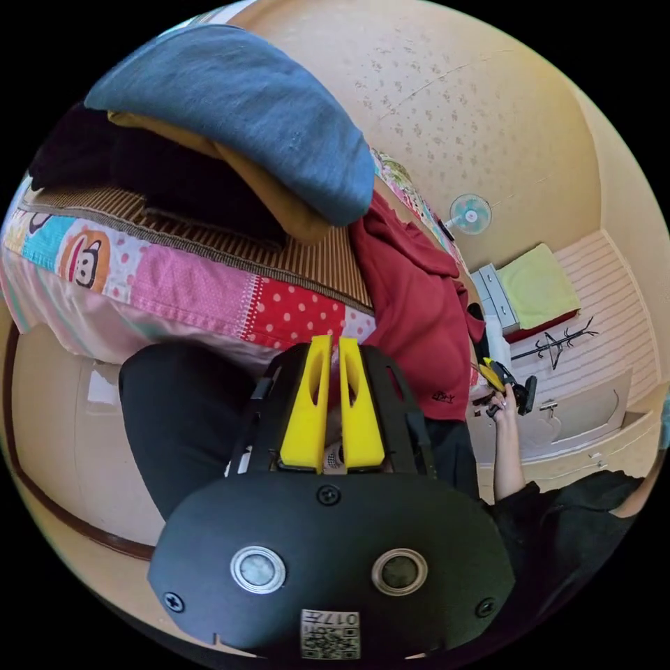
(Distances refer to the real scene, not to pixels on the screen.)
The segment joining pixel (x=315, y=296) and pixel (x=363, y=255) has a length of 138 mm.
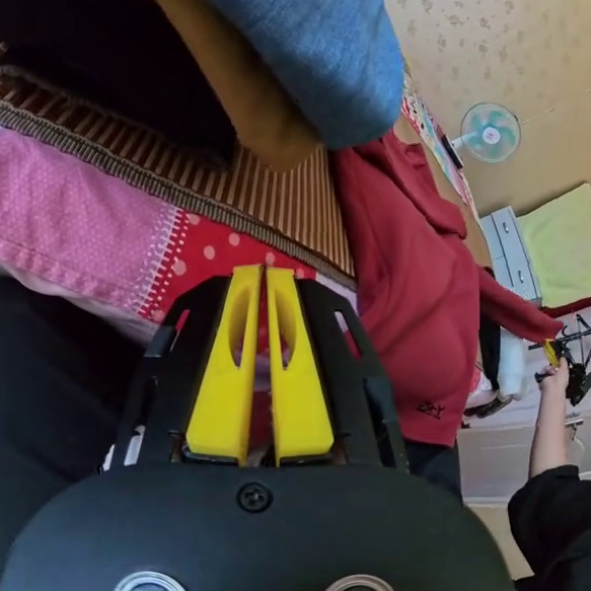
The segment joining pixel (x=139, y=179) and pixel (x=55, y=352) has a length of 119 mm.
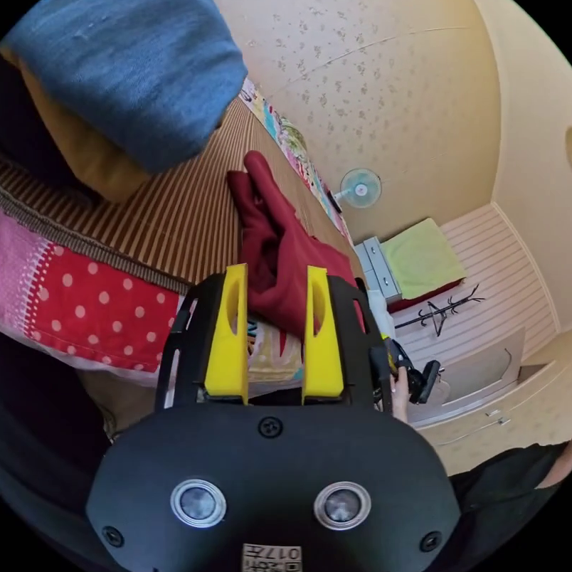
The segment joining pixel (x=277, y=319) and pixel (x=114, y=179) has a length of 215 mm.
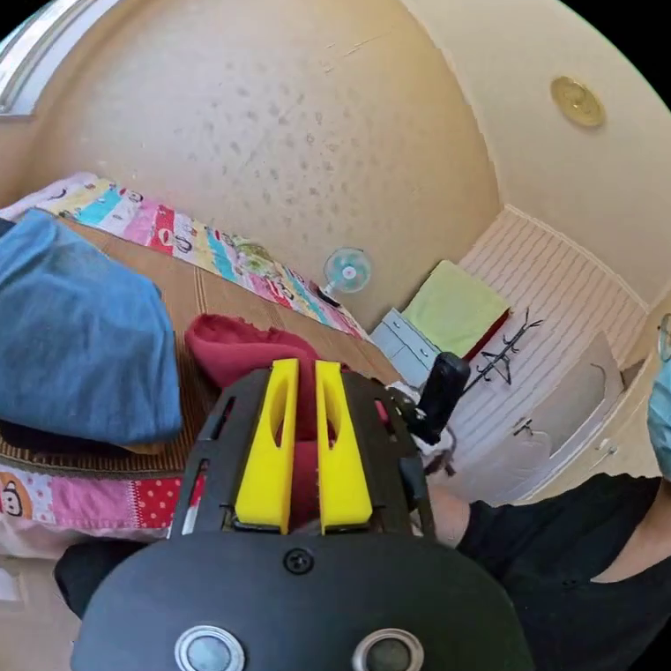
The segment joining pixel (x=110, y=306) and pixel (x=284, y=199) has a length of 1730 mm.
